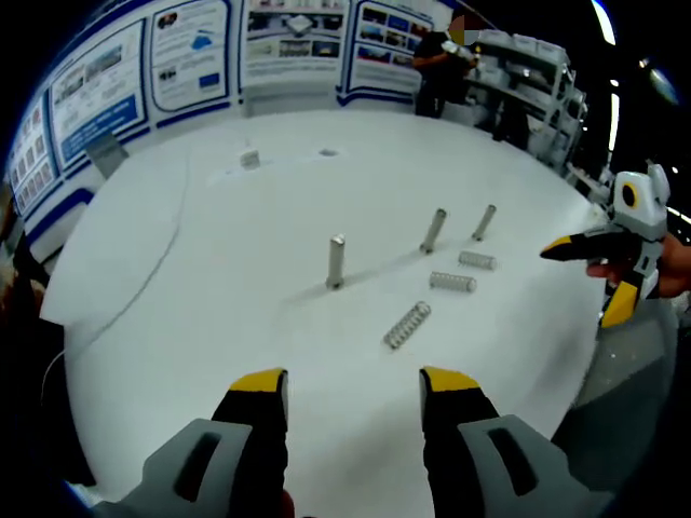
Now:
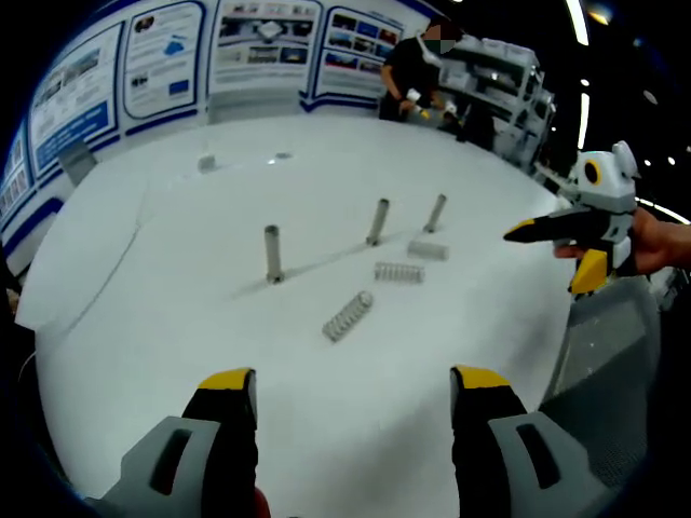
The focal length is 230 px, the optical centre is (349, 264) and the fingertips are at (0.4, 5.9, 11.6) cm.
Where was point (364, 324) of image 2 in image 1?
[420, 333]
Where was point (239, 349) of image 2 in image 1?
[296, 355]
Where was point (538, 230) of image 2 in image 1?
[573, 248]
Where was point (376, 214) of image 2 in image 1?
[432, 224]
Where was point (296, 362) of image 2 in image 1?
[357, 369]
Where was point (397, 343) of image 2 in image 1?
[450, 352]
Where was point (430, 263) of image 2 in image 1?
[479, 274]
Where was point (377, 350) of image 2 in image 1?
[432, 358]
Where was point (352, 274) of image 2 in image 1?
[408, 283]
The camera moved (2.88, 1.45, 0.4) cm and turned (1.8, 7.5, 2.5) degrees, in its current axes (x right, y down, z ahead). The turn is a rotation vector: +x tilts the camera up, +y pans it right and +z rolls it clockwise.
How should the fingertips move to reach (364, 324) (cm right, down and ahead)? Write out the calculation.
In image 1: (420, 333)
Lens distortion: too large to triangulate
Depth ~ 19.3 cm
Right of the camera ~ 1.3 cm
Down from the camera ~ 5.2 cm
From the fingertips = (right, down, depth) - fingertips = (1.3, 5.2, 19.3) - (0.4, 5.9, 11.6) = (0.9, -0.7, 7.7) cm
Between the fingers? no
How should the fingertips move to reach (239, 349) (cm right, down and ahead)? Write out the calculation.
In image 1: (296, 355)
Lens distortion: too large to triangulate
Depth ~ 15.7 cm
Right of the camera ~ -8.7 cm
Down from the camera ~ 6.7 cm
From the fingertips = (right, down, depth) - fingertips = (-8.7, 6.7, 15.7) - (0.4, 5.9, 11.6) = (-9.1, 0.8, 4.1) cm
Between the fingers? no
